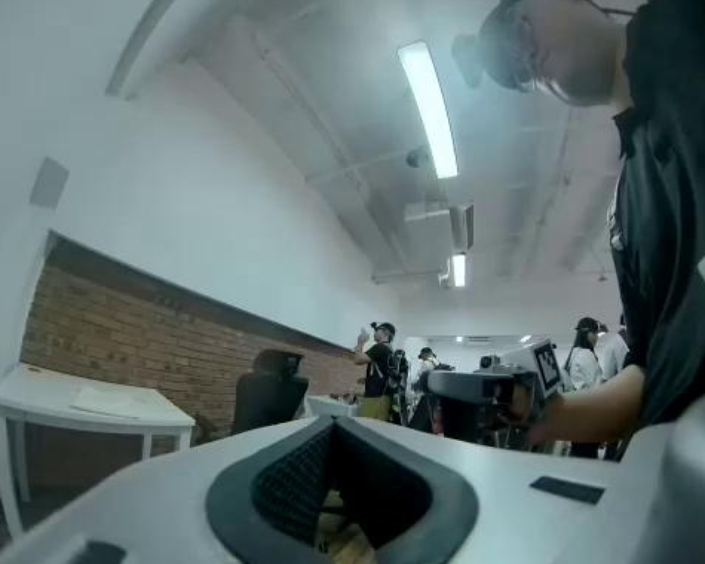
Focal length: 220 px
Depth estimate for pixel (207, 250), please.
It's 1.38 meters away.

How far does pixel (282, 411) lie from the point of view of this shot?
Depth: 1.20 meters.

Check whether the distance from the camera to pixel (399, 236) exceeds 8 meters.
nope

